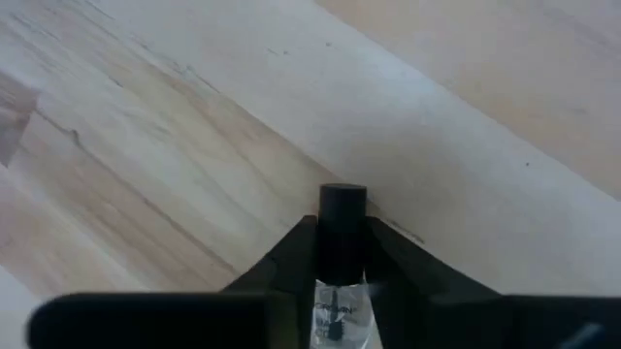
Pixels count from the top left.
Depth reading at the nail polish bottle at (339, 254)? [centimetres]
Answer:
9.3 centimeters
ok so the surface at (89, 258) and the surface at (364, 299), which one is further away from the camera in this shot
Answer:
the surface at (89, 258)
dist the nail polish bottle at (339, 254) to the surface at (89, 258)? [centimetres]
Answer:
10.5 centimeters
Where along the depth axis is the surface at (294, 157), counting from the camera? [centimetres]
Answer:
10.3 centimeters
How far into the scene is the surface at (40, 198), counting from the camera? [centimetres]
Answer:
12.9 centimeters
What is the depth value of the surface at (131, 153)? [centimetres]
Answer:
11.6 centimeters
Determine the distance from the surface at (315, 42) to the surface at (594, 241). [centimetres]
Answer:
9.8 centimeters
